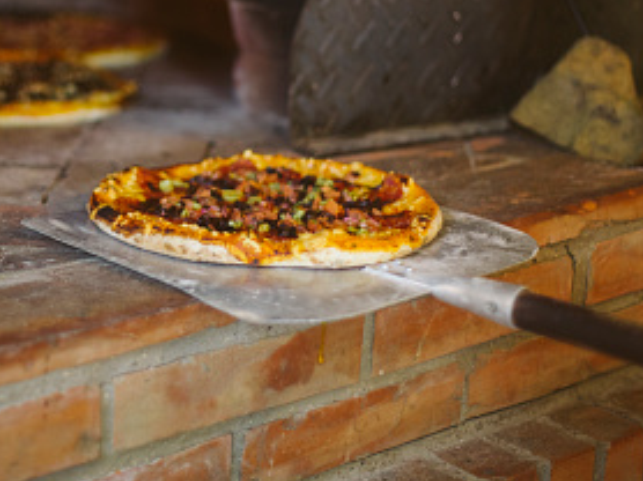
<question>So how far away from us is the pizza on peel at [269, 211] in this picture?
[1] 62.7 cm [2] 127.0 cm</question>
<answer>2</answer>
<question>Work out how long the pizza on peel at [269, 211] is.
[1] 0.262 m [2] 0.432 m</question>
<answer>1</answer>
